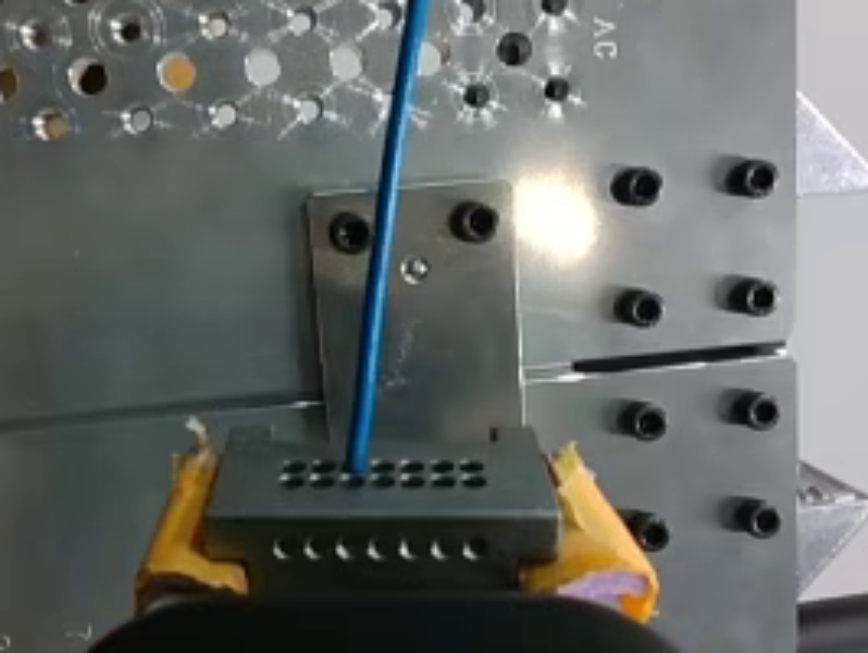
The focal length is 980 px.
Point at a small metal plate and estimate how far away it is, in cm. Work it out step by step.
Pixel: (435, 524)
Edges: (210, 510), (556, 510)
Size in the image = 556 - 210 = 346 px
Physical size ≈ 4.0 cm
Distance from the camera = focal length * physical size / size in the image = 980 * 4.0 / 346 = 11.3 cm
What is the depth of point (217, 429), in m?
0.24
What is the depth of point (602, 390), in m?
0.25
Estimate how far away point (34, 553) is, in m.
0.24
